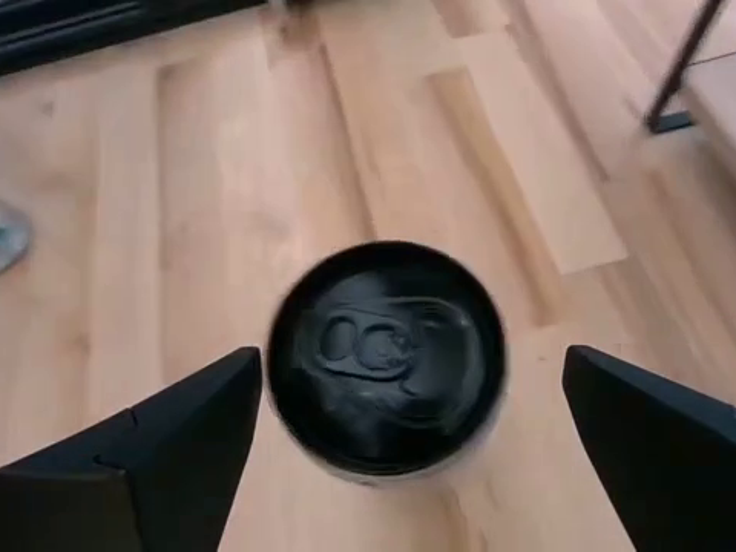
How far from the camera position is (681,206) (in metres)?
0.29

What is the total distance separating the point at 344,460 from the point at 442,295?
0.04 m

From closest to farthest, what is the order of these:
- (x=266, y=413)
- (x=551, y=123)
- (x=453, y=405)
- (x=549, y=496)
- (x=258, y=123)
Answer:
(x=453, y=405) < (x=549, y=496) < (x=266, y=413) < (x=551, y=123) < (x=258, y=123)

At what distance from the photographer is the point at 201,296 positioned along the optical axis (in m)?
0.30

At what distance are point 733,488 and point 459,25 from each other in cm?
38.3

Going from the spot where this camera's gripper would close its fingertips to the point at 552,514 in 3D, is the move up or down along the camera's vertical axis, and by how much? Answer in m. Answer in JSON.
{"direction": "down", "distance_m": 0.091}

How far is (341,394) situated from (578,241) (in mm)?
218

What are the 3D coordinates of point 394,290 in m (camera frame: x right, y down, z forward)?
(0.007, 0.004, 0.122)

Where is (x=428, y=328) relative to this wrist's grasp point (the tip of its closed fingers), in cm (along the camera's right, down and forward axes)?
(0.3, -0.7, 0.9)

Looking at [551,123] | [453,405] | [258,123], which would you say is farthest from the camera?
[258,123]

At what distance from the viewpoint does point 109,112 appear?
1.274ft

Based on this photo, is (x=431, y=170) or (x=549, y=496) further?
(x=431, y=170)

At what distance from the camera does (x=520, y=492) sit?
0.23 m

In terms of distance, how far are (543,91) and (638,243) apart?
126mm

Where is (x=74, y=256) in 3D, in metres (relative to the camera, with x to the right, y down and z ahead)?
(-0.196, -0.013, 0.331)

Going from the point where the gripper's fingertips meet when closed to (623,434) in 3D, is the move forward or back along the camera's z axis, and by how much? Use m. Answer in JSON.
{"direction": "back", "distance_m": 0.023}

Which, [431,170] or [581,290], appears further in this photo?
[431,170]

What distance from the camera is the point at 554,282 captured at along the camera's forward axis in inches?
10.92

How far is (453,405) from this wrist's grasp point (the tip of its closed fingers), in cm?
1.4

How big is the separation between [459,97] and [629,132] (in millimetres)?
113

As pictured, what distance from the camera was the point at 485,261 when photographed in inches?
11.37

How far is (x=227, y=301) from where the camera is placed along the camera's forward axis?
30.1 cm

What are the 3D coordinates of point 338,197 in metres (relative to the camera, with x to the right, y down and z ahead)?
(-0.019, -0.051, 0.324)

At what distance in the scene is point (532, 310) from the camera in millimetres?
272

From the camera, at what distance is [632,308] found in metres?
0.27
